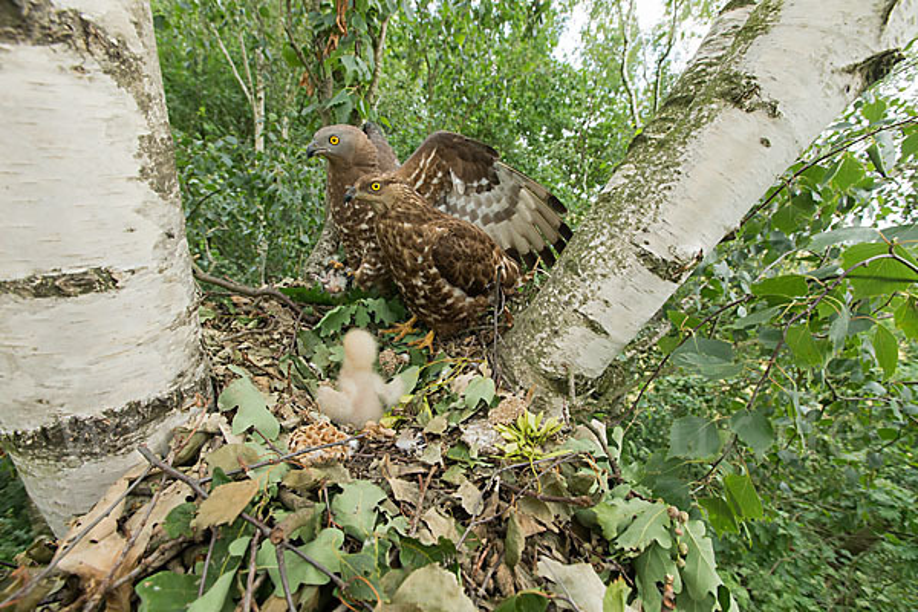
depth of the green leaf at (300, 565): 42.7 cm
